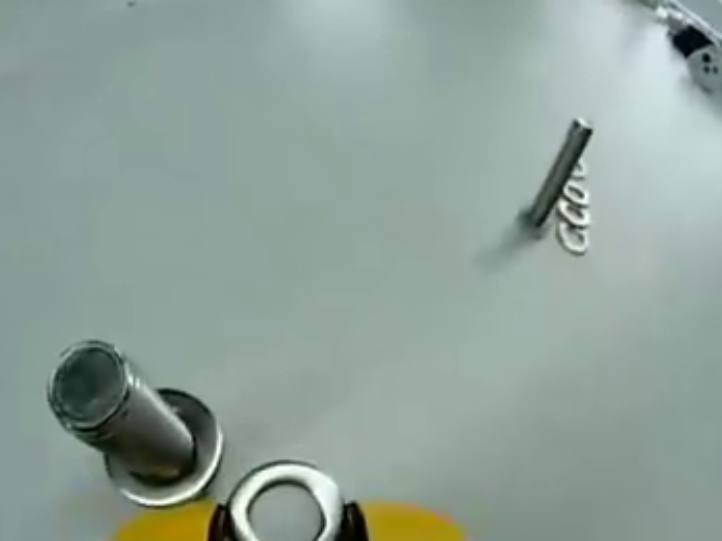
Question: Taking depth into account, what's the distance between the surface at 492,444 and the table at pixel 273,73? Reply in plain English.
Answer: Straight line: 23.6 cm.

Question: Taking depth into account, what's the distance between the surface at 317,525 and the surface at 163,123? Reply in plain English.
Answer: Straight line: 21.0 cm.

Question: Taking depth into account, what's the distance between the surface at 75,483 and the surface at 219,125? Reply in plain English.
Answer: Straight line: 18.3 cm.

